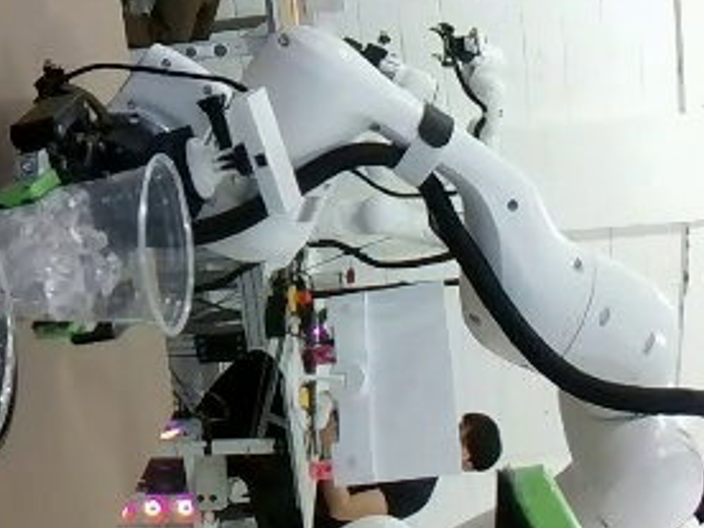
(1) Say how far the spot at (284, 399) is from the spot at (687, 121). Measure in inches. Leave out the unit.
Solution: 85.6
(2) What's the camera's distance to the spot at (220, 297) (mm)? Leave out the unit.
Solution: 2674
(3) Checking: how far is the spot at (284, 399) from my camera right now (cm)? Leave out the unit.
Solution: 276.3
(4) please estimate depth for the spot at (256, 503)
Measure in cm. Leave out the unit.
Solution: 308.8
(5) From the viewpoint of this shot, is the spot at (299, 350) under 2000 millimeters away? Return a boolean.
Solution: false
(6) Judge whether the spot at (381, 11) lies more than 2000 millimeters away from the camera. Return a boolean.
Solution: true
